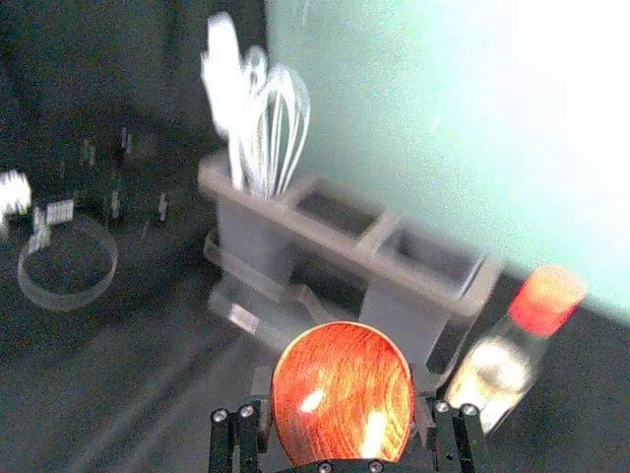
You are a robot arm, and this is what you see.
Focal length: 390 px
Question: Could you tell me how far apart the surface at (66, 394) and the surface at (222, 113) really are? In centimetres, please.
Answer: about 27.6 cm

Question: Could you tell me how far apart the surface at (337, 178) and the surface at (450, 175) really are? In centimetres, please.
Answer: about 28.0 cm

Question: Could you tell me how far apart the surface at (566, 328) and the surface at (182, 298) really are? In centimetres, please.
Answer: about 43.2 cm

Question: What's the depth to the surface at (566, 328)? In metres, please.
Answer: about 0.437 m

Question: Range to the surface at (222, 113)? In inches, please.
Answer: about 11.0 in

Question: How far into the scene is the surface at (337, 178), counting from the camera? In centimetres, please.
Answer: about 97.2 cm

